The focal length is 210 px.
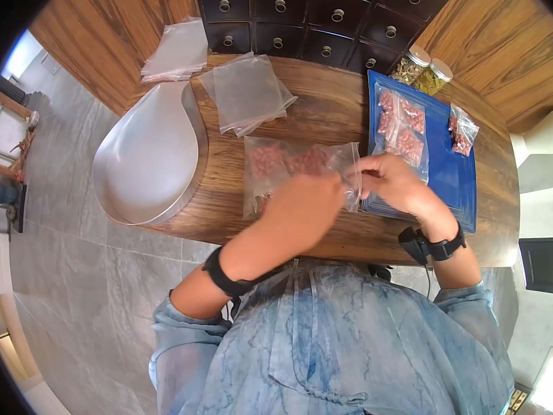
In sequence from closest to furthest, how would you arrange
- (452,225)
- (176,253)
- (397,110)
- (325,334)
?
(325,334) → (452,225) → (397,110) → (176,253)

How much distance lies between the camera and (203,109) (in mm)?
363

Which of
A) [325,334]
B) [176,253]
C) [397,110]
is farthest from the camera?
[176,253]

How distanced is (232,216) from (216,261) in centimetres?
12.0

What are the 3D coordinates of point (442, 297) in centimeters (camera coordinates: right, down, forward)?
(27.9, 15.3, 25.5)

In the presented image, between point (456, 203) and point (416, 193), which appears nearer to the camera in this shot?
point (416, 193)

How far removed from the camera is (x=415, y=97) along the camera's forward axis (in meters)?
0.364

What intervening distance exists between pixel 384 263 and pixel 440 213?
175mm

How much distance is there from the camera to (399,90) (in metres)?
0.359

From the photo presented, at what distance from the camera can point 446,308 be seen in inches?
8.79

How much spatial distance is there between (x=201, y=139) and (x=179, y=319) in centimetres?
29.3

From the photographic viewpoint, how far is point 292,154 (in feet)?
1.095

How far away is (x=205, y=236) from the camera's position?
0.337 metres

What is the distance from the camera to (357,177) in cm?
27.6

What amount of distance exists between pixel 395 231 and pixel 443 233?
0.128 meters

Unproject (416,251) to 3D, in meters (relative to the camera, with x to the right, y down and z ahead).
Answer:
(0.217, 0.068, 0.272)

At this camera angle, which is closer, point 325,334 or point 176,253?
point 325,334

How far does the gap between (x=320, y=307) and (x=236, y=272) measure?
10.4 centimetres

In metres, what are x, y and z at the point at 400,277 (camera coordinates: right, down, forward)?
(0.743, 0.419, 1.075)

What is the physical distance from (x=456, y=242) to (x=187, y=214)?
42.1cm

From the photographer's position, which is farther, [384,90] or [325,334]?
[384,90]

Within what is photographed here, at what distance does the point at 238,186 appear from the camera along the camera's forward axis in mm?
347

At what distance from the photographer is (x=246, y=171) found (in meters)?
0.336
